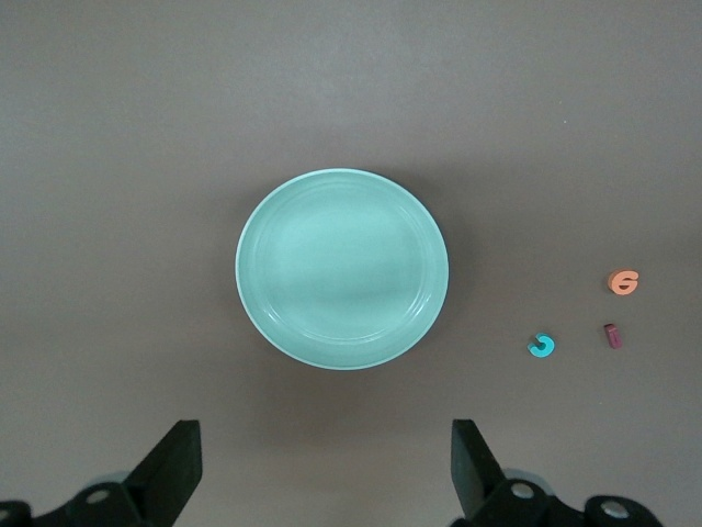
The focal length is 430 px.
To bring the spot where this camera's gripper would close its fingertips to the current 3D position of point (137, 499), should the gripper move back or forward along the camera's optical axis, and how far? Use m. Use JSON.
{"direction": "back", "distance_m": 0.054}

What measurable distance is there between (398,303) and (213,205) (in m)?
0.20

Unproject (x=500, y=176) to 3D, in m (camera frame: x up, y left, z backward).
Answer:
(0.085, -0.134, -0.389)

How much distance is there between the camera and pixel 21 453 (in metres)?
0.50

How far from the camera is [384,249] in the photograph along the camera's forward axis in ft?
1.33

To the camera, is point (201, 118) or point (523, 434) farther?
point (523, 434)

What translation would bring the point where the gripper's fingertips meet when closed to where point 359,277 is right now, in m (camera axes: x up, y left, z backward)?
(0.054, -0.015, -0.252)

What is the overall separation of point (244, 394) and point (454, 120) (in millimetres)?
355

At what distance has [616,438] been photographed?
18.92 inches

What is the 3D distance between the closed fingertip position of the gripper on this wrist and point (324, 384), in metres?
0.31

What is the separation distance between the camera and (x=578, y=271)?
0.42m

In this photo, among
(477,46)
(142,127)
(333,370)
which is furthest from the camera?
(333,370)

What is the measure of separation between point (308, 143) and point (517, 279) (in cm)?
24.0

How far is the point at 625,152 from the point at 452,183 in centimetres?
15.7

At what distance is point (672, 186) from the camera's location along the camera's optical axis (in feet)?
1.28

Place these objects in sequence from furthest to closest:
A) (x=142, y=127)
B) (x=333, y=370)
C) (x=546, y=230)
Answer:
(x=333, y=370) > (x=546, y=230) > (x=142, y=127)

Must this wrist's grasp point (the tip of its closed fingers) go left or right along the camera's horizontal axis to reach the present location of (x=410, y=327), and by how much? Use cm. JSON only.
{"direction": "right", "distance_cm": 6.6}

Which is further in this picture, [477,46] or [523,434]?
[523,434]

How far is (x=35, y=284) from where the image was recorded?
0.43 metres

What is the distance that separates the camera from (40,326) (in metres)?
0.45

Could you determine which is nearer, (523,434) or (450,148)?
(450,148)

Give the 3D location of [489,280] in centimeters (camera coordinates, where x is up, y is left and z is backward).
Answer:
(-1.2, -13.4, -42.2)

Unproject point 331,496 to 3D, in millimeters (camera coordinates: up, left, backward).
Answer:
(-277, 28, -514)

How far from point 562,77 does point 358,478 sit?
470 mm

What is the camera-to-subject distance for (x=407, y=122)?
1.231 ft

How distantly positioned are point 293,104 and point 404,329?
0.23m

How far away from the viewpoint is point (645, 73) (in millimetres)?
360
